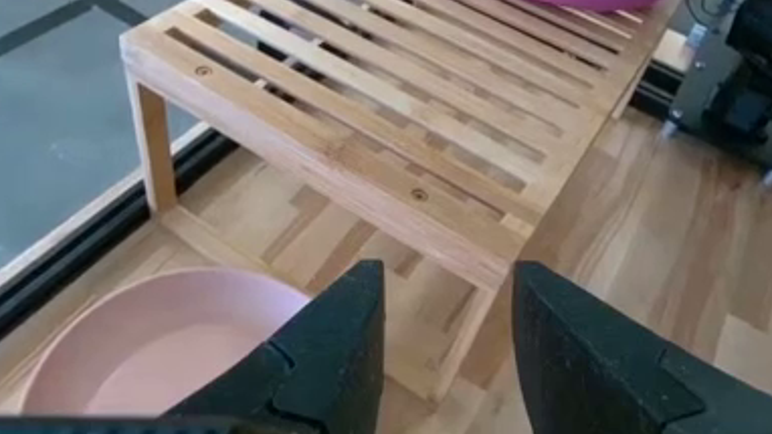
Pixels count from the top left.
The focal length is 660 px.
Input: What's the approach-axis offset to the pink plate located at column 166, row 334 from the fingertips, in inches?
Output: 10.7 in
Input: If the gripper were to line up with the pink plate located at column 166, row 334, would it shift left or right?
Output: Left
